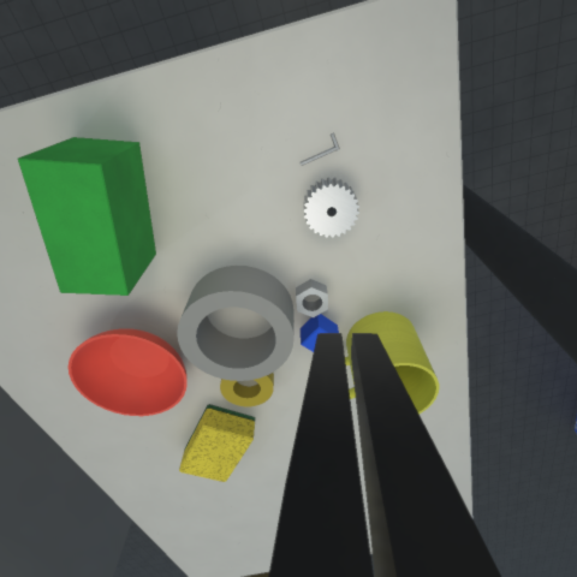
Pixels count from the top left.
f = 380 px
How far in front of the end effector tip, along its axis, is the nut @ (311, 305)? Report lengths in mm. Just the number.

244

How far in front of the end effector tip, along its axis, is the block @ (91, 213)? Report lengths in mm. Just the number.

168

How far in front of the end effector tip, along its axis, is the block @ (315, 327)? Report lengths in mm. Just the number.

227

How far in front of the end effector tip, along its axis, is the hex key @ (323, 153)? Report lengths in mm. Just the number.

248

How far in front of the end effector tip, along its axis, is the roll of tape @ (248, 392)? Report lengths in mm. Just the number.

238

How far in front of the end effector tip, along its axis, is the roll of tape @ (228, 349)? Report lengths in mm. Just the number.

226

